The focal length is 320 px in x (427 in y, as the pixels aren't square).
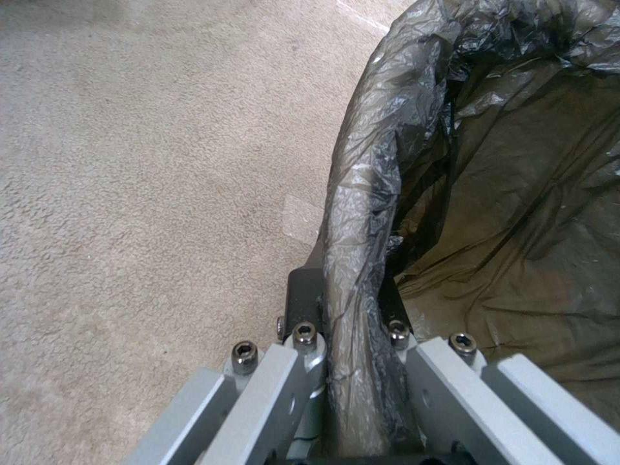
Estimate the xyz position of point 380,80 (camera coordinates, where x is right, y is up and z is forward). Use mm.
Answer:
(29, 48, 129)

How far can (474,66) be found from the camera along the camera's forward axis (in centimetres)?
16.0

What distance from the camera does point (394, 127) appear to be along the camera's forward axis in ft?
0.41

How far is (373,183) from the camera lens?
0.12m

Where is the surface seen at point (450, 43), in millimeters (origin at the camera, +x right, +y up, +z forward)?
(63, 64, 140)

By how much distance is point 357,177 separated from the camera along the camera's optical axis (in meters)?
0.12

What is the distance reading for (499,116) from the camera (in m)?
0.19

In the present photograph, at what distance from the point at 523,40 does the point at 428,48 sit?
63 mm

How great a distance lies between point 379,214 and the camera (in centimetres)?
11.5

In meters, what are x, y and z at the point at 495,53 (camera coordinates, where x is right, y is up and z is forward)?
(0.095, 0.070, 0.160)

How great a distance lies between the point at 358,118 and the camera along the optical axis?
0.12 meters

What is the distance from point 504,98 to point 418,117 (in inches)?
3.34

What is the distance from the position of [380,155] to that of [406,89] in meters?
0.03

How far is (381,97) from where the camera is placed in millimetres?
127

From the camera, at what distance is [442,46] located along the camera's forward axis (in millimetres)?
138
